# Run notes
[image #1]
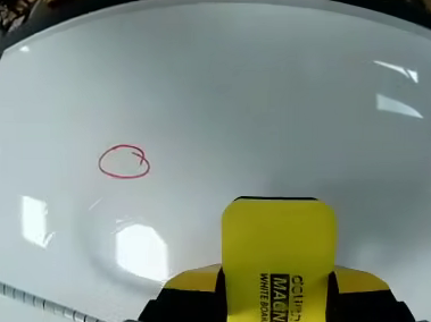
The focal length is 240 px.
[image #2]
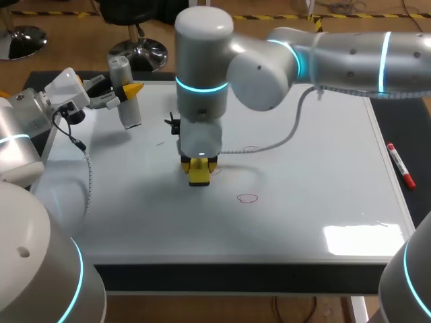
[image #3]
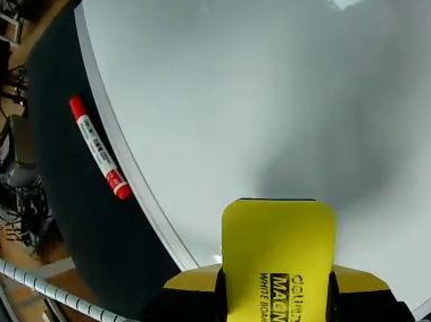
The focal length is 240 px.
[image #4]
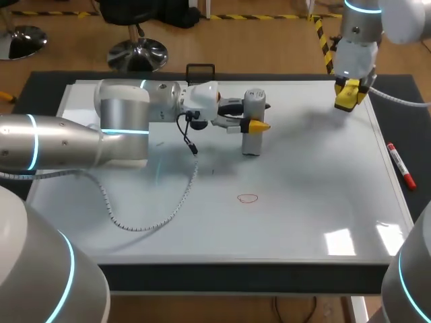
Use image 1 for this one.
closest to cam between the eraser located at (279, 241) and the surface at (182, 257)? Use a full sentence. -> Comparing how far the eraser located at (279, 241) and the surface at (182, 257) are from the camera, the nearer is the eraser located at (279, 241).
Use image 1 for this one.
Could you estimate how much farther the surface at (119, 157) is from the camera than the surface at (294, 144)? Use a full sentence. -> Compared with the surface at (294, 144), the surface at (119, 157) is farther from the lens by 24 mm.
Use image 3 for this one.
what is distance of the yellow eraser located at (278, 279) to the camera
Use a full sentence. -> The distance from the camera to the yellow eraser located at (278, 279) is 85 mm.
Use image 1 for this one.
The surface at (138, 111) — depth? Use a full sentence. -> The surface at (138, 111) lies at roughly 179 mm from the camera.
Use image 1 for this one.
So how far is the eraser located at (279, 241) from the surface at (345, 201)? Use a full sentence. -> The eraser located at (279, 241) and the surface at (345, 201) are 84 mm apart.
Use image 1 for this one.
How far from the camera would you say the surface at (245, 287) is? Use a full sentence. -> The range from the camera to the surface at (245, 287) is 86 mm.
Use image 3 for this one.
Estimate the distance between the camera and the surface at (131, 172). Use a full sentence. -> The z-distance from the camera to the surface at (131, 172) is 211 mm.
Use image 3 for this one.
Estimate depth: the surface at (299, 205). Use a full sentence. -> Measured from the camera, the surface at (299, 205) is 90 mm away.
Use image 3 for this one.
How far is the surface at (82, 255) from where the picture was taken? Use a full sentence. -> The surface at (82, 255) is at a depth of 242 mm.
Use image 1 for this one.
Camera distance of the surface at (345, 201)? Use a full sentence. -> The surface at (345, 201) sits 142 mm from the camera.
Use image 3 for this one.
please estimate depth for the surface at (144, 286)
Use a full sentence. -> Measured from the camera, the surface at (144, 286) is 209 mm away.
